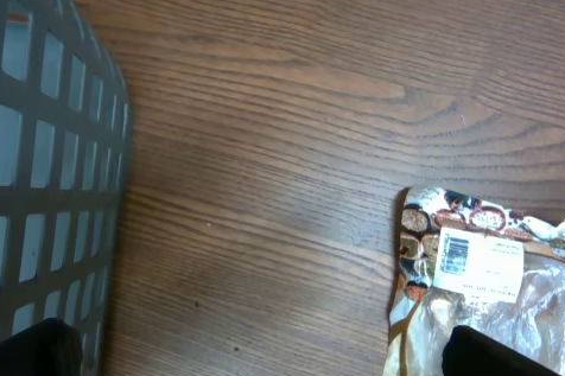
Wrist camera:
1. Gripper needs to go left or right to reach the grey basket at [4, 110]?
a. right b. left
b.
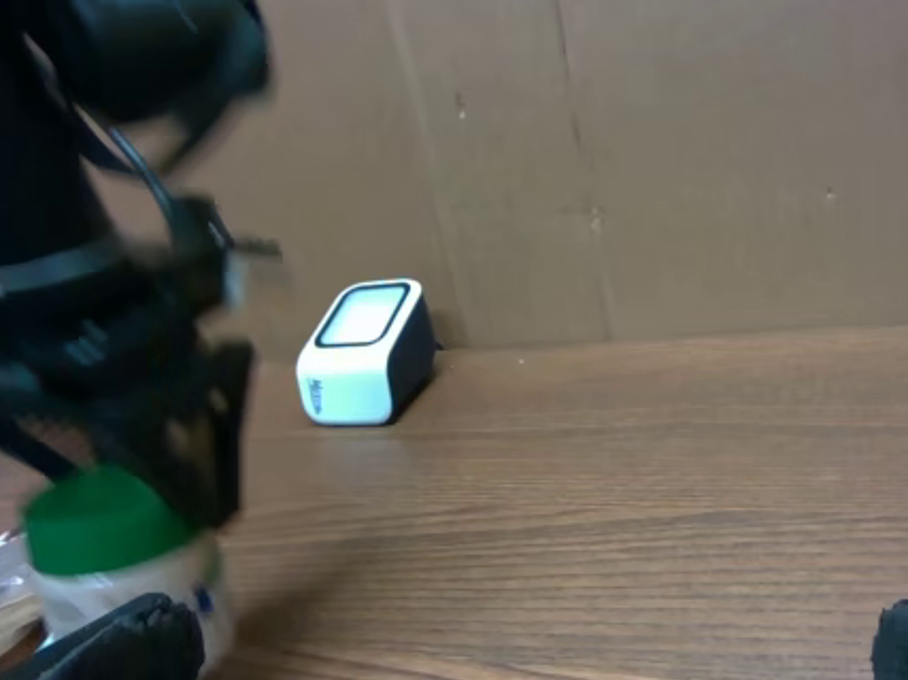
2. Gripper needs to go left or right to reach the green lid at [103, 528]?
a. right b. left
b.
